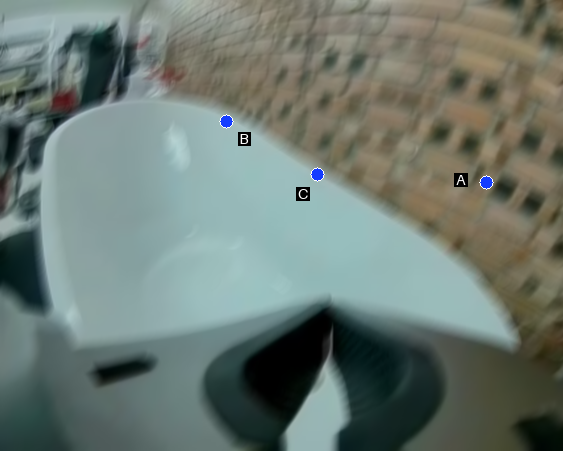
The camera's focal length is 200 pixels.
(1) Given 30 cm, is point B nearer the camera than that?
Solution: No
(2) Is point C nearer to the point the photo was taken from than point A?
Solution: No
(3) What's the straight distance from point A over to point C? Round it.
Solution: Roughly 44 cm in a straight line.
